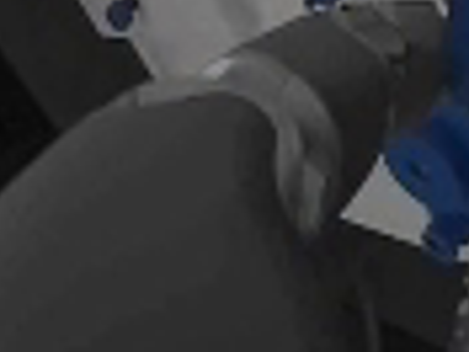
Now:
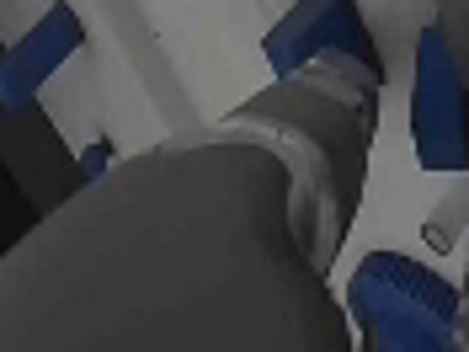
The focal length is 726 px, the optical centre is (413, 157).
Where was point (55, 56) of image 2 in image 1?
out of view
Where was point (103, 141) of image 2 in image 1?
out of view
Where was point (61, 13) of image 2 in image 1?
out of view
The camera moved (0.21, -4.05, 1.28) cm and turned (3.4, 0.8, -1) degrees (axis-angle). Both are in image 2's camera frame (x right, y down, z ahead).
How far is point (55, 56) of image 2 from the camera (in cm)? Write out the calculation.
Same point in image 1: out of view, so can't triangulate
Depth ≈ 25.3 cm
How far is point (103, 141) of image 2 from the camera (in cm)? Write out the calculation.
Same point in image 1: out of view, so can't triangulate
Depth ≈ 32.4 cm
